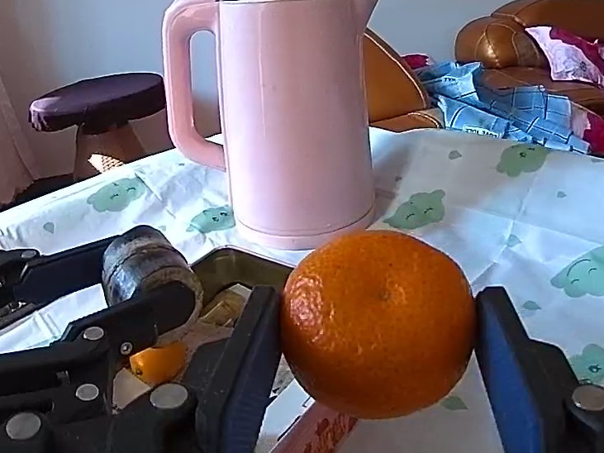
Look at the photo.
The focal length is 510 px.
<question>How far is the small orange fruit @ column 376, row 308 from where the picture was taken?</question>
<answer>10.6 cm</answer>
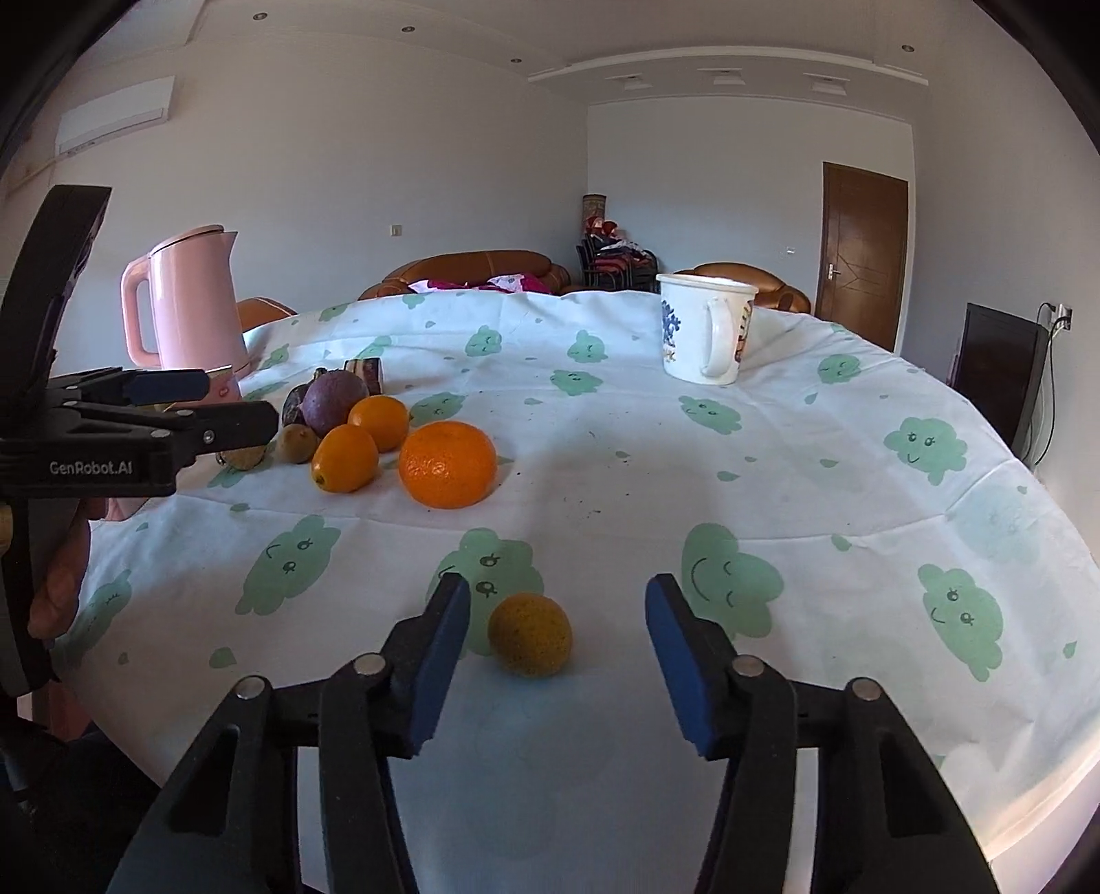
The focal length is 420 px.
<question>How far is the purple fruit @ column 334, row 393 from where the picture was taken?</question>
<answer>24.4 cm</answer>
